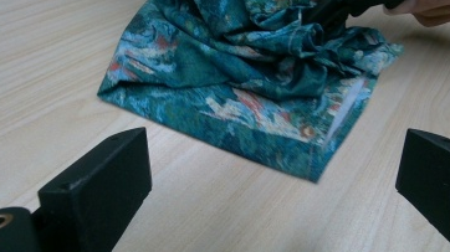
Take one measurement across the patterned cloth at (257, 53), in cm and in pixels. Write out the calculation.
Physical size ≈ 18.4 cm
Opposite edges: (140, 8), (369, 96)
Apparent size = √((369 − 140)² + (96 − 8)²) = 245 px
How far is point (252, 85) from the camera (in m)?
0.179
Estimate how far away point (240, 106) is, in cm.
17.4
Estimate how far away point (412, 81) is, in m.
0.208
